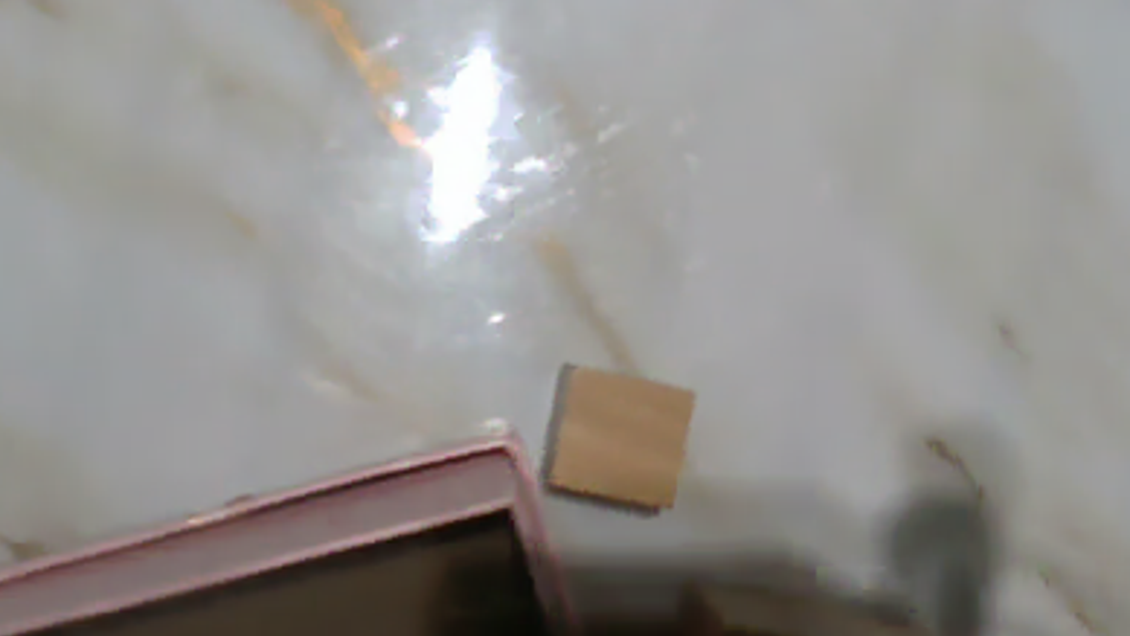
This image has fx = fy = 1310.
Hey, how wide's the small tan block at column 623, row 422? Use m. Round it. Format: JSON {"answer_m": 0.03}
